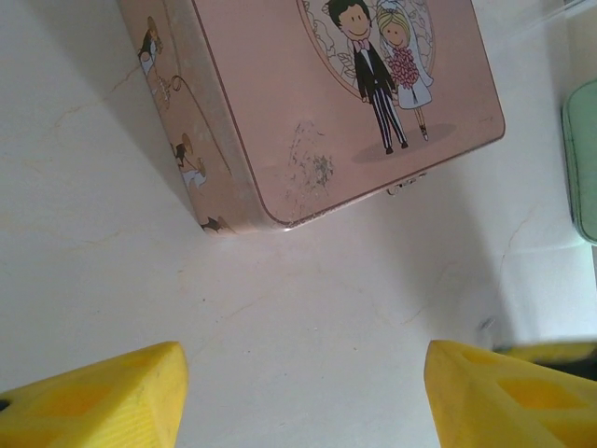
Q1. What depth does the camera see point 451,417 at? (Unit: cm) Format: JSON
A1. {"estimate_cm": 7.9}

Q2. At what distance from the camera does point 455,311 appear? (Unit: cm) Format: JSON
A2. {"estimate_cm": 38.0}

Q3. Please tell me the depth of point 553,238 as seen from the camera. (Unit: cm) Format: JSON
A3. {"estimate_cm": 53.1}

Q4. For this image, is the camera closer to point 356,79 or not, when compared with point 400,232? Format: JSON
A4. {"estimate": true}

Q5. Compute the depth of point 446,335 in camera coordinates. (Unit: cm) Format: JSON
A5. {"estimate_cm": 36.7}

